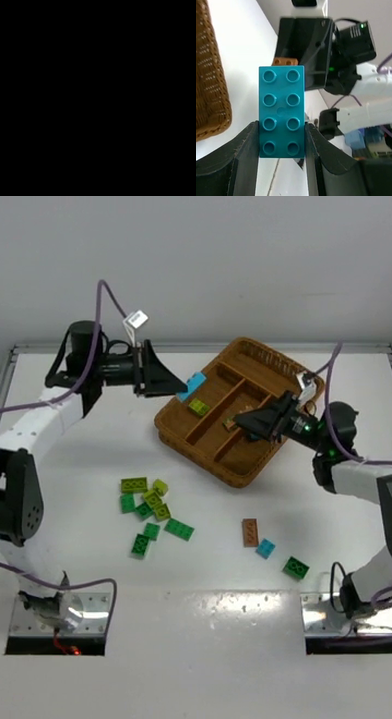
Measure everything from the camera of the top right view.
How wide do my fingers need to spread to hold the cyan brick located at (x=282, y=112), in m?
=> Roughly 0.03 metres.
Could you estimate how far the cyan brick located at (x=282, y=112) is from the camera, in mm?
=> Somewhere near 141 millimetres.
